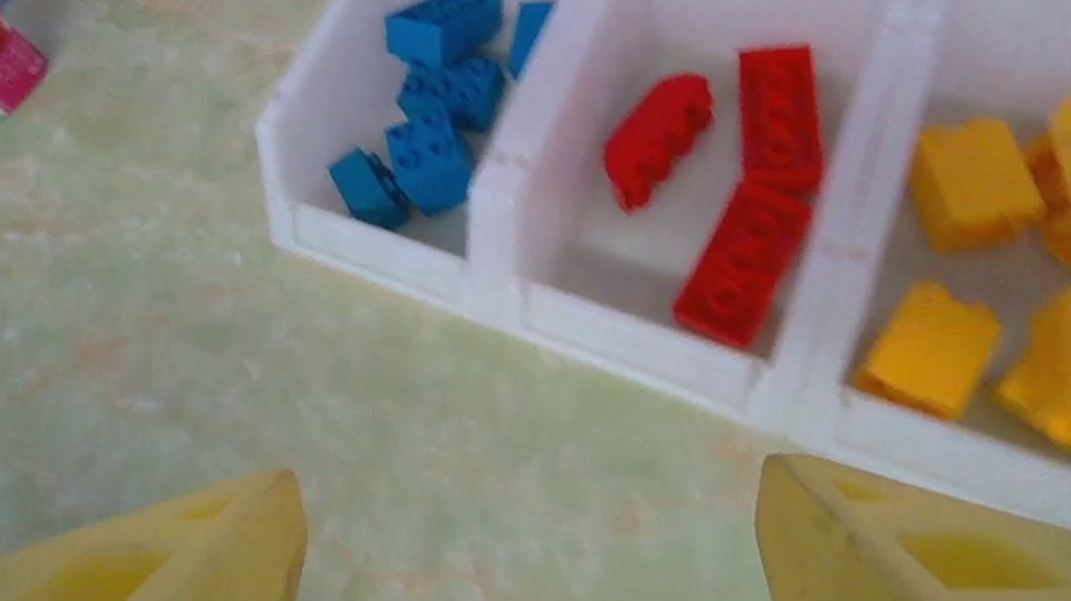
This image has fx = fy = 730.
[request] If the image were spun half a turn in its own plane, would the small blue plastic lego brick at <441, 28> lie to the right or left of the curved red lego at <672, 112>?
[A] right
[B] left
[reply] A
[request] Which side of the dark blue lego brick at <431, 155> is the curved red lego at <672, 112> not on, left or right?
[A] right
[B] left
[reply] B
